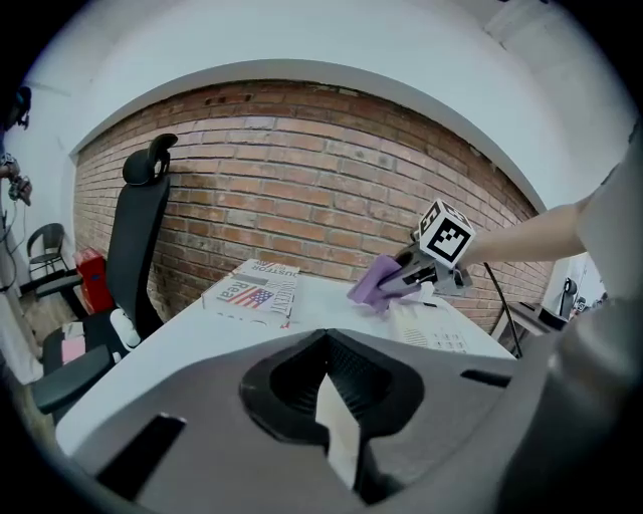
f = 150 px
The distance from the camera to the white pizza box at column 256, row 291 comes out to 29.8 cm.
